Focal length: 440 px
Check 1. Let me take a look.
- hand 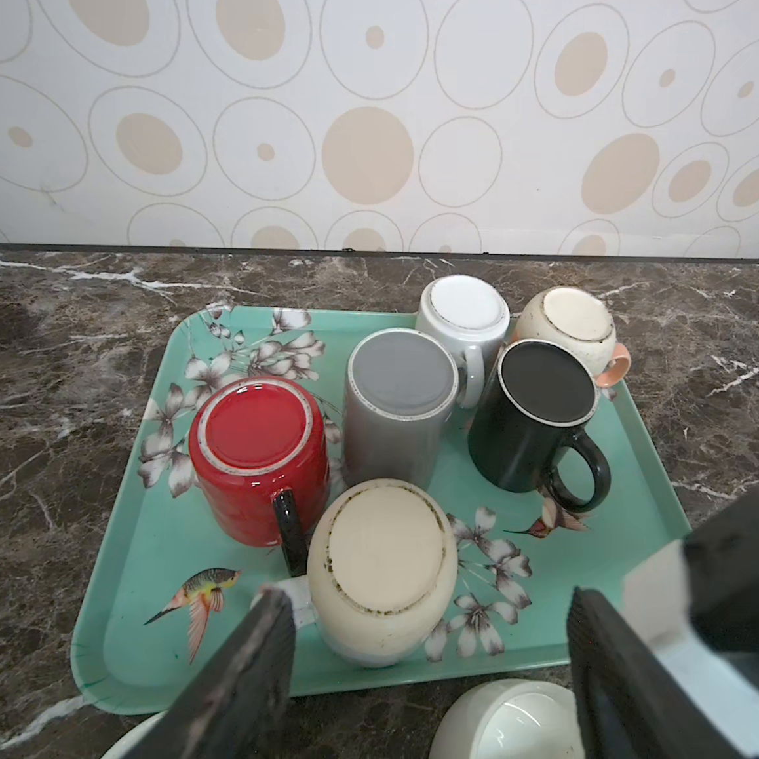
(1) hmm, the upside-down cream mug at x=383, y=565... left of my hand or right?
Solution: left
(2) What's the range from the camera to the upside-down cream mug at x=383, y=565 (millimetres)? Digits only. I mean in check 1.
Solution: 238
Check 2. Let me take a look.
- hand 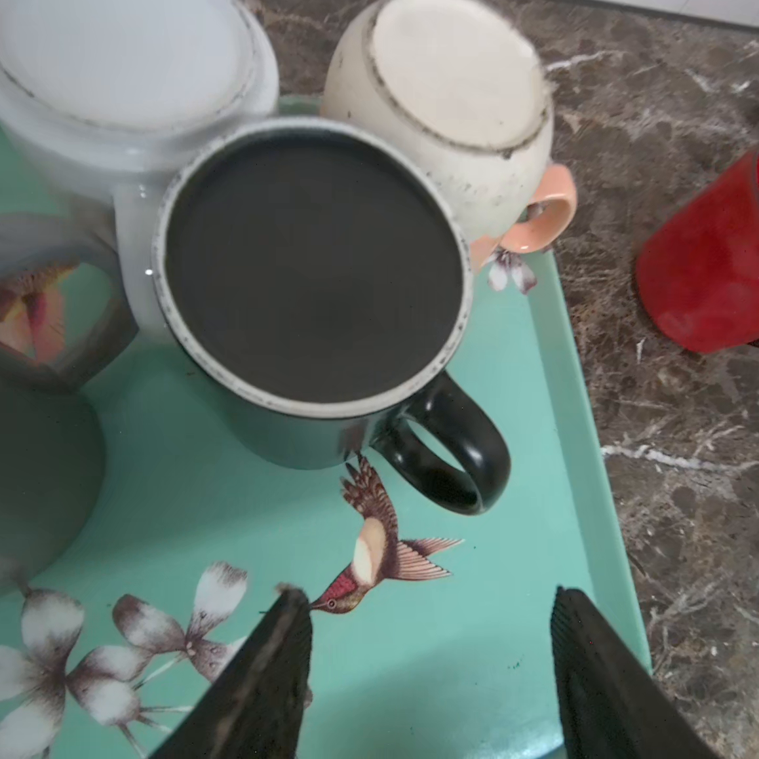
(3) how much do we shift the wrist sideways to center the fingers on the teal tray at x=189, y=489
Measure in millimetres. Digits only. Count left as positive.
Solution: 93
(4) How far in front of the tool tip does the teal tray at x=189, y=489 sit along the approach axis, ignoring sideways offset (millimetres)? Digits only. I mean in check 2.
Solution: 74
